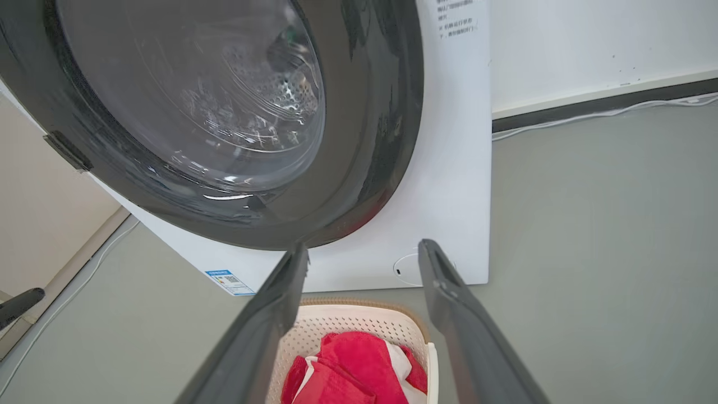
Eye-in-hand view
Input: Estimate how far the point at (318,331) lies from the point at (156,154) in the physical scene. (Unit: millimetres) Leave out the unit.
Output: 356
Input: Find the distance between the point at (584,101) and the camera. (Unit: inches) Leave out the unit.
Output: 31.4
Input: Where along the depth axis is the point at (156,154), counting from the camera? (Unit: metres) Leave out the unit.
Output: 0.386
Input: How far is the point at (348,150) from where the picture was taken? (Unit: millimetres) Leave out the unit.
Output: 290
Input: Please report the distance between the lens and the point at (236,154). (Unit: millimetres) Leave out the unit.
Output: 381
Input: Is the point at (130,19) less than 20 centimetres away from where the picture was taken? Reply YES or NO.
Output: NO
